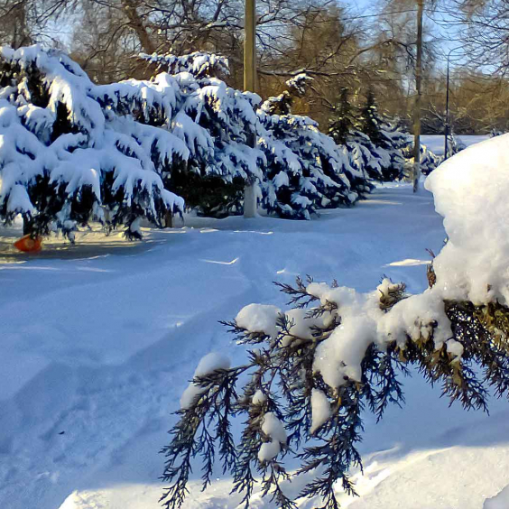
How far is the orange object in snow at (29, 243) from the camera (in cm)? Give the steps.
Edge pixels: (13, 244), (41, 244)
Real span ≈ 34.6 cm
Apparent span = 41 - 13 = 28 px
Focal length ≈ 640 px
Depth = focal length × real span / apparent span = 640 × 34.6 / 28 = 790.9 cm
